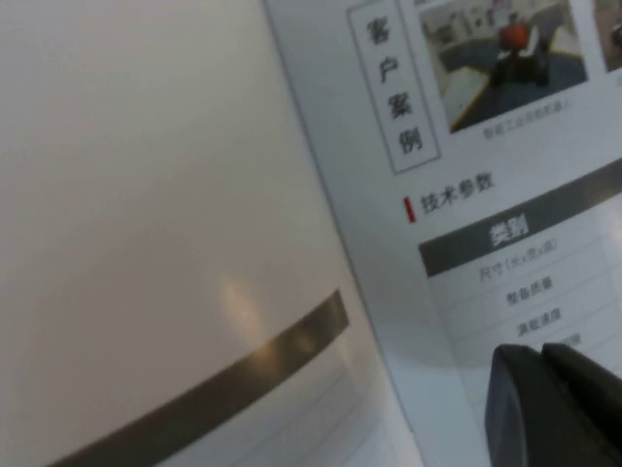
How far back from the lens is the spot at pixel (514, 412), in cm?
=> ~9.7 cm.
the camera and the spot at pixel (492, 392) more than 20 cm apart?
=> No.
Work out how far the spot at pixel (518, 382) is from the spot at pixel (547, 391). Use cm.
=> ~0.5 cm.
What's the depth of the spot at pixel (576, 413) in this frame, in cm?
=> ~8.5 cm.
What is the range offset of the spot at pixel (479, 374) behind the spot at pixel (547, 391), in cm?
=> ~5.5 cm.
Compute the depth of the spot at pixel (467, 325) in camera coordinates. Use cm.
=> ~14.5 cm.
